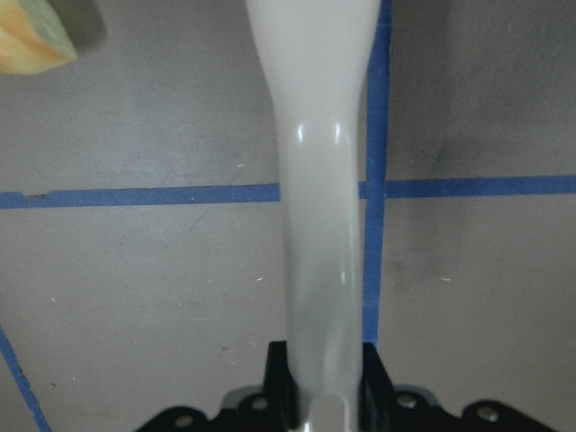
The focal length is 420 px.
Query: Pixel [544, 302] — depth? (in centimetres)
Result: 23.9
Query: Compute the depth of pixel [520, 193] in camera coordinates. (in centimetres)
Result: 20.9
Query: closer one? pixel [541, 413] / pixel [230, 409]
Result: pixel [230, 409]
